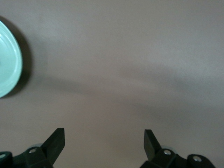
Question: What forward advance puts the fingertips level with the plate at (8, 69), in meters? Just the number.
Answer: 0.155

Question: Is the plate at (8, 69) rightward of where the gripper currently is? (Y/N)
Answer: N.

